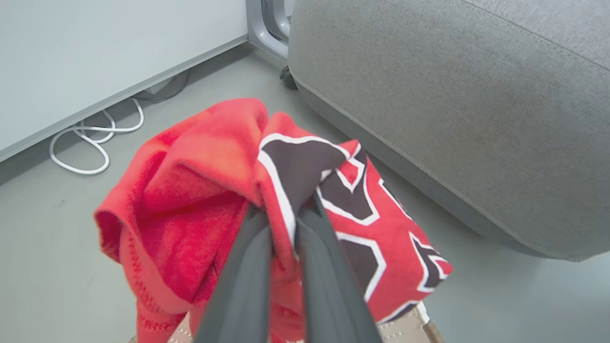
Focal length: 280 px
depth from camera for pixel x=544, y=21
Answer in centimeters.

26.8 cm

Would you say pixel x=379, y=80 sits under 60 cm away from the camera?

Yep

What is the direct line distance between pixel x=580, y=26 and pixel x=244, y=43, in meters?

0.724 m

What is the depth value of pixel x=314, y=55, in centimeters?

46.3 cm

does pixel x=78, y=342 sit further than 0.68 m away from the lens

Nope

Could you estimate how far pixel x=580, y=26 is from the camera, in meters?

0.259 m

